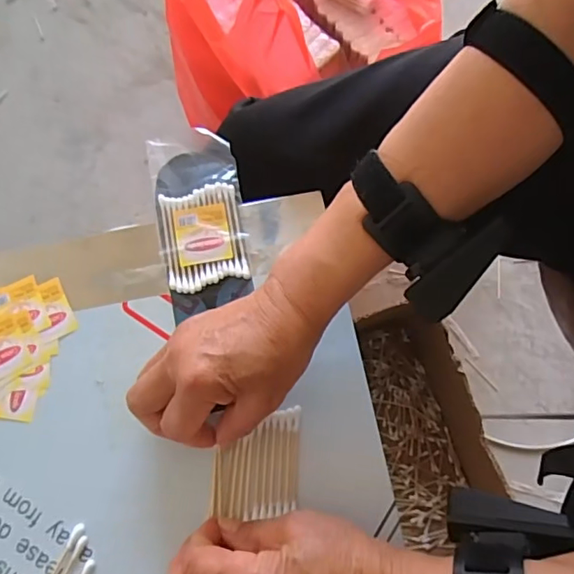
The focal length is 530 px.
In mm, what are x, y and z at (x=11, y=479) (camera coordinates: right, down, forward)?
(-185, 129, 356)

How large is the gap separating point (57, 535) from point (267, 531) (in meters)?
0.14

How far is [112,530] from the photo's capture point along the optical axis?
345 mm

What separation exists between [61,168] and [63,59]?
0.702 ft

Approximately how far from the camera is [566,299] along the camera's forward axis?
1.365 ft

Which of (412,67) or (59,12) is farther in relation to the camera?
(59,12)

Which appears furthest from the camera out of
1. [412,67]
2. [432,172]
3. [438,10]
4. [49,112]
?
[49,112]

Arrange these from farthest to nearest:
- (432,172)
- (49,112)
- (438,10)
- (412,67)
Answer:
(49,112) → (438,10) → (412,67) → (432,172)

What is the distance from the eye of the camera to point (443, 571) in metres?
0.28

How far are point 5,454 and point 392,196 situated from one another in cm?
30.6

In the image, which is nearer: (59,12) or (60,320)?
(60,320)

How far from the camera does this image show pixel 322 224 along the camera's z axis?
31.0cm

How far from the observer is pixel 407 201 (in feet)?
0.93

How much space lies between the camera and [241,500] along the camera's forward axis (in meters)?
0.35

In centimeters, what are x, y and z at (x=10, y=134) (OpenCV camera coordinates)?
(-48.6, -26.9, 93.1)

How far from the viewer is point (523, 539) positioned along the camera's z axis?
11.85 inches

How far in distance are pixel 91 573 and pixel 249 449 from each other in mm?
126

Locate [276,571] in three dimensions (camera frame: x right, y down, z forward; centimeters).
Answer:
(-0.6, 15.4, 28.6)

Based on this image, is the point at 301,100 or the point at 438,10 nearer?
the point at 301,100

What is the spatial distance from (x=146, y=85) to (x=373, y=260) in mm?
786

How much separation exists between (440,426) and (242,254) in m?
0.52

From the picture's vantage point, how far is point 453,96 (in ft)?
0.88

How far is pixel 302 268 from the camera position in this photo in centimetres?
31.0
